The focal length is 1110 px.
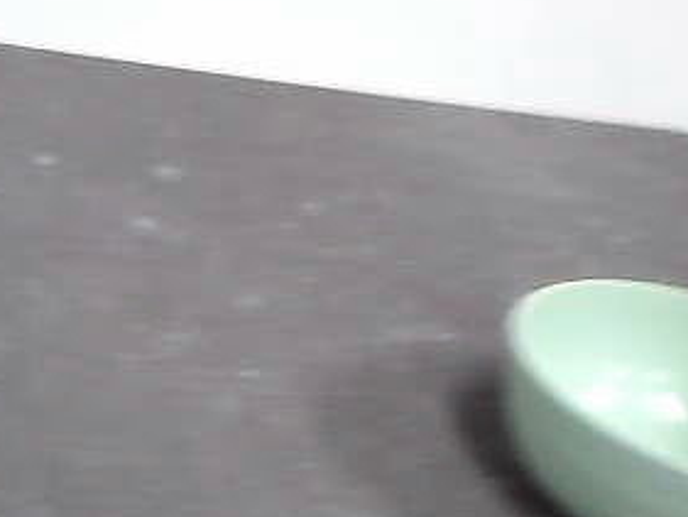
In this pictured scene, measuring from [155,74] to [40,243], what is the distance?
0.943 feet

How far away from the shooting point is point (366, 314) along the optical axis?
504mm

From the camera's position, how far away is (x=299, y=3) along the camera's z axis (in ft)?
2.57

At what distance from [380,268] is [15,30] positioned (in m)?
0.34

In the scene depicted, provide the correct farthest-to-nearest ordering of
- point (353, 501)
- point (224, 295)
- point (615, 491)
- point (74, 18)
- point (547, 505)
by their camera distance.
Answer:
1. point (74, 18)
2. point (224, 295)
3. point (547, 505)
4. point (353, 501)
5. point (615, 491)

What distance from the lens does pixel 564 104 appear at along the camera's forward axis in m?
0.87

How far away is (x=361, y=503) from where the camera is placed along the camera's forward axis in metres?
0.37

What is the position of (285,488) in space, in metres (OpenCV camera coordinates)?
(-0.020, 0.078, 0.369)

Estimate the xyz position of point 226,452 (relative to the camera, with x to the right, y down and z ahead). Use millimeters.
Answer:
(-41, 67, 381)

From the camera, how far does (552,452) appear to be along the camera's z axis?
0.36 metres

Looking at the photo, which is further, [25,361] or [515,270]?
[515,270]

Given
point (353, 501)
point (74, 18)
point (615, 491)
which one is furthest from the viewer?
point (74, 18)

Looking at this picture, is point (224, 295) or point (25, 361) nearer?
point (25, 361)

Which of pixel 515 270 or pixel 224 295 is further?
pixel 515 270

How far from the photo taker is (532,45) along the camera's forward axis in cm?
84.2

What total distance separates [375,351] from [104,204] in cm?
16.5

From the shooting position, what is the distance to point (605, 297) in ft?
1.45

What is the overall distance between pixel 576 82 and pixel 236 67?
0.26 m

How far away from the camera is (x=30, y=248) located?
1.602ft

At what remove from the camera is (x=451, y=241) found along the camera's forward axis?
23.77 inches

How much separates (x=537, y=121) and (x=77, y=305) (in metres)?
0.48

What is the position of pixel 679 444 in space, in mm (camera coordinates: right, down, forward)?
(129, 72, 436)

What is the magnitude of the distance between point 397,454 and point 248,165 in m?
0.28
